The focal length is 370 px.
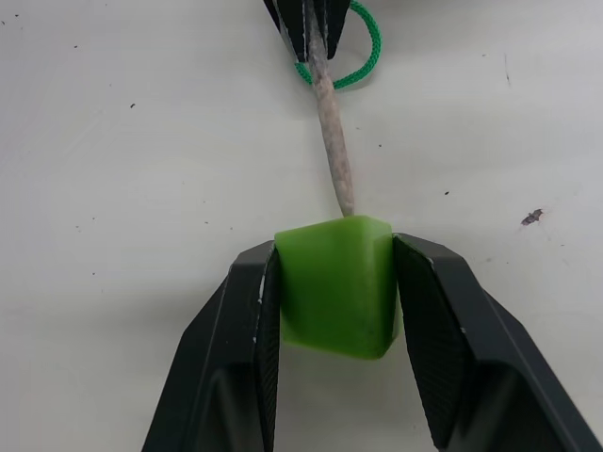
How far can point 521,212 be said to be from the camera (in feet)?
0.348

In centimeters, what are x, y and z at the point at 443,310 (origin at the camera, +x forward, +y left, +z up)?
(6.5, -2.5, -1.5)

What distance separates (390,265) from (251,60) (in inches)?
3.01

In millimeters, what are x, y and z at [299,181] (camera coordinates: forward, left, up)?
(107, 1, 12)

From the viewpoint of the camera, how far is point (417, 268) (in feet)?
0.255

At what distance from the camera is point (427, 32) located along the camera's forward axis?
118 millimetres

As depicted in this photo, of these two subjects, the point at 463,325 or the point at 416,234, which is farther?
the point at 416,234

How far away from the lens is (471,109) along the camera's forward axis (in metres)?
0.113

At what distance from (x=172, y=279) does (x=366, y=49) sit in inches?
3.59

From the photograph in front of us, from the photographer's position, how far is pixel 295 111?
0.111m

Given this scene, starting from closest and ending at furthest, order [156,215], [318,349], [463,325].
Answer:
[463,325] < [318,349] < [156,215]

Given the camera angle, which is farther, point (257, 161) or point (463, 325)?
point (257, 161)

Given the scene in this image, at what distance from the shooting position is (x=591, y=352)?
98mm

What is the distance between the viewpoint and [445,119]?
0.112 metres

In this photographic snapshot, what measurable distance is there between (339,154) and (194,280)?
54 millimetres

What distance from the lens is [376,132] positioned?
110 mm

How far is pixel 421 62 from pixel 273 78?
4.7 centimetres

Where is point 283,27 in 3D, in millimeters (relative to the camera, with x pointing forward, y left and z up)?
(96, 5, 51)

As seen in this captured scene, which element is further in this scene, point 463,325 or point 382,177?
point 382,177

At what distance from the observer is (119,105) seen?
114 mm

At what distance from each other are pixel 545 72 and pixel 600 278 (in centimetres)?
6.6

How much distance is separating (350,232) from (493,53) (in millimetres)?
84

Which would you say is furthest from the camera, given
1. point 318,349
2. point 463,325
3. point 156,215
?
point 156,215
